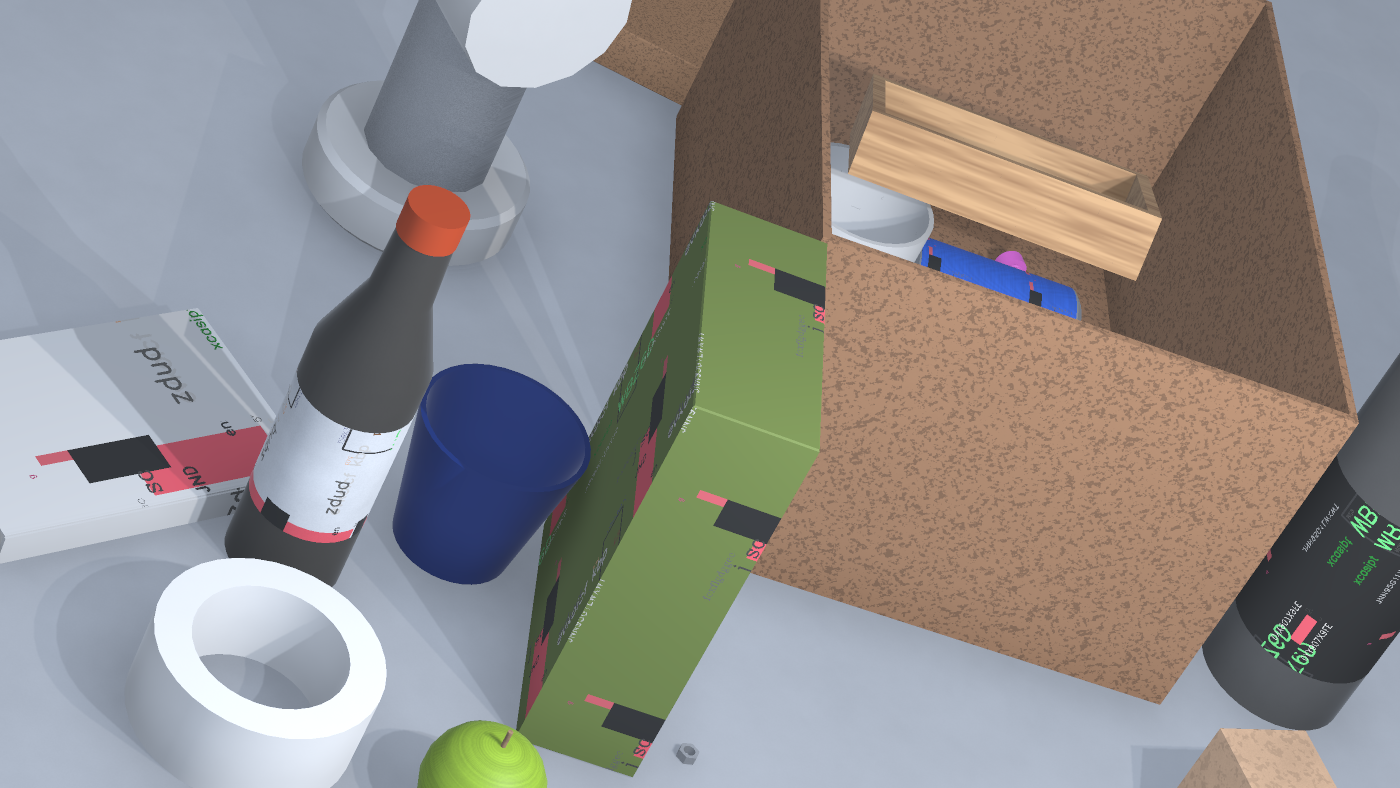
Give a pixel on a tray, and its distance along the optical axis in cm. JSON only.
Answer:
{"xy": [1003, 180], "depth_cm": 184.7}

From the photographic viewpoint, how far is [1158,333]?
79.04 inches

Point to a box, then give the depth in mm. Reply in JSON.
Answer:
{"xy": [677, 489], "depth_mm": 1514}

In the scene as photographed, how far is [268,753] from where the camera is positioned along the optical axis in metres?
1.50

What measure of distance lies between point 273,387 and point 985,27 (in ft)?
1.76

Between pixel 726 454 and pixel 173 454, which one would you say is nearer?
pixel 726 454

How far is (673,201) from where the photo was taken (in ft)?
6.58

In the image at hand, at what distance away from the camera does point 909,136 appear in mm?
1843

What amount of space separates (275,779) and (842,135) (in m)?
0.72

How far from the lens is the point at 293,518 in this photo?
159.6cm

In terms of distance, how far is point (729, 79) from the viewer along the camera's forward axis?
196.4 cm

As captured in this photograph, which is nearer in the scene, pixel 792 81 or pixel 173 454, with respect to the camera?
pixel 173 454

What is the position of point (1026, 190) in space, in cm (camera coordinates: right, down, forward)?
(18.1, -11.3, 184.8)

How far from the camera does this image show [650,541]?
1.53 meters

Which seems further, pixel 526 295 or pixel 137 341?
pixel 526 295

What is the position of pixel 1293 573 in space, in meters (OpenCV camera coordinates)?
(0.325, 0.098, 1.820)

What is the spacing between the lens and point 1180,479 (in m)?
1.73

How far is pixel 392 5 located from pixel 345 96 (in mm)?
167

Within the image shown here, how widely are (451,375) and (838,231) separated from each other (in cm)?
28.2
